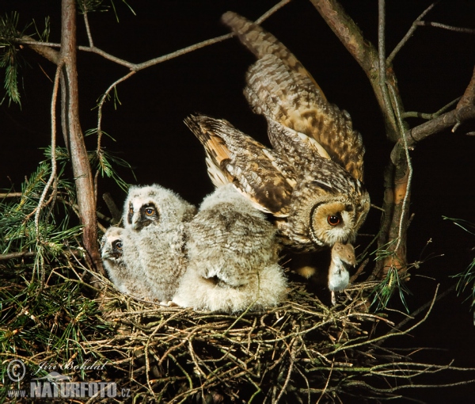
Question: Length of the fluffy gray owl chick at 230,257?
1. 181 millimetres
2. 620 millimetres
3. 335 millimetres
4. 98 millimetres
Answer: 1

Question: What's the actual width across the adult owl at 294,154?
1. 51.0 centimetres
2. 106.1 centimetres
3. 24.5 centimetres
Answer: 3

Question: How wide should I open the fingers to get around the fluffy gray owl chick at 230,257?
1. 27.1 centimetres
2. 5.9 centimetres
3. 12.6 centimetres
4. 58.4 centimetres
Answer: 3

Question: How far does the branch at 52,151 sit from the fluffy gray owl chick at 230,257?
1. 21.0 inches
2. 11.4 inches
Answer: 2

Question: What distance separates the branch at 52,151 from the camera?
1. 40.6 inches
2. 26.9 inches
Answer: 1

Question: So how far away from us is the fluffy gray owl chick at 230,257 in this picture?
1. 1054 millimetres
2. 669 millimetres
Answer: 1

